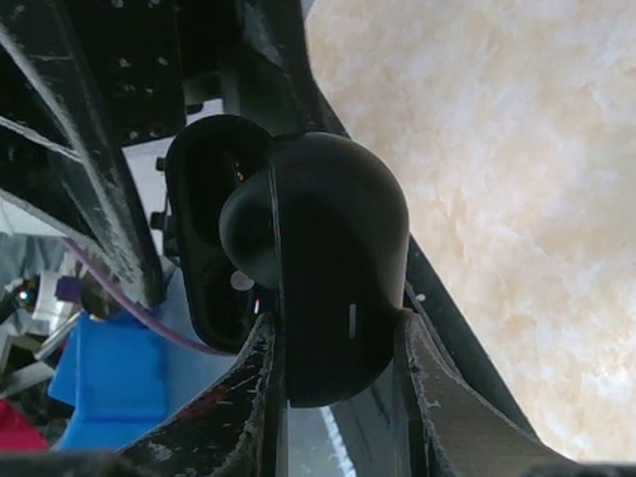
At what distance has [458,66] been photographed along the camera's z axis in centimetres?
46.1

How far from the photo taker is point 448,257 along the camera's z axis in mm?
436

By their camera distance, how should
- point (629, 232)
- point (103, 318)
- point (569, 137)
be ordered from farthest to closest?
point (103, 318)
point (569, 137)
point (629, 232)

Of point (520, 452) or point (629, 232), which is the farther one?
point (629, 232)

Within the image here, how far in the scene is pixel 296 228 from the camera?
0.11 m

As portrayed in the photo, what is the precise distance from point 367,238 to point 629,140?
265mm

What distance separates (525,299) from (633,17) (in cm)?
16.7

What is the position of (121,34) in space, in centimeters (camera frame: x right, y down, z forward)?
(-5.4, -5.7, 18.3)

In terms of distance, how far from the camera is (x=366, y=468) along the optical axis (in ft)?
1.52

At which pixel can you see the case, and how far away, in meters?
(327, 266), 0.117 meters

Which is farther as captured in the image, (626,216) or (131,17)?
(626,216)

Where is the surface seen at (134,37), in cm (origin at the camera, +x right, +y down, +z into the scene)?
(-5.1, -5.7, 18.5)

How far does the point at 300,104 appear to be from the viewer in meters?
0.16

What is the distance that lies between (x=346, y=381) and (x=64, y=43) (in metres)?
0.09

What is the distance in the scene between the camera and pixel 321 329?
0.406 ft

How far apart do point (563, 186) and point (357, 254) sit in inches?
10.92

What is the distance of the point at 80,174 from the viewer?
159 millimetres

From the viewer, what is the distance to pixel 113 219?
0.14 meters
